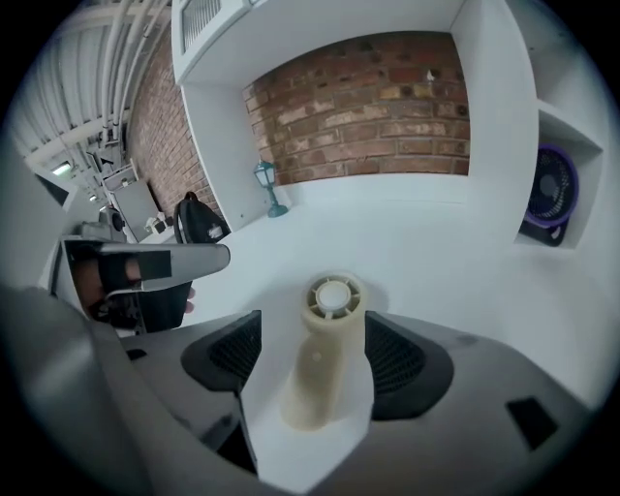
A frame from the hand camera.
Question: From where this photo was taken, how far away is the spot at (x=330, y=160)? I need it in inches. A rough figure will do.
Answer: approximately 20 inches

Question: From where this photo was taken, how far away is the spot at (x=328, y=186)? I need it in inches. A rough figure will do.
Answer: approximately 19 inches

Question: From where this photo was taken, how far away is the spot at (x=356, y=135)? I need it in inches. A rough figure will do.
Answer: approximately 17 inches

